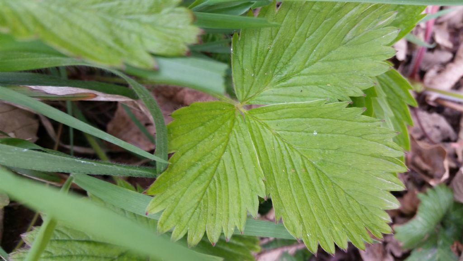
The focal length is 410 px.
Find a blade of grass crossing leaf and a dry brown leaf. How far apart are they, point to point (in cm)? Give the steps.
Blade of grass crossing leaf: pixel (142, 200), depth ~ 10.6 cm
Dry brown leaf: pixel (77, 91), depth ~ 11.0 cm
Gap across the image ~ 3.4 cm
Depth gap = 11.0 - 10.6 = 0.4 cm
Distance = sqrt(gap across the image**2 + depth gap**2) = sqrt(3.4**2 + 0.4**2) = 3.4 cm
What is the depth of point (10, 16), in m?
0.07
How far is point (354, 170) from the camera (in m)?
0.11
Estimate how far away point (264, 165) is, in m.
0.11
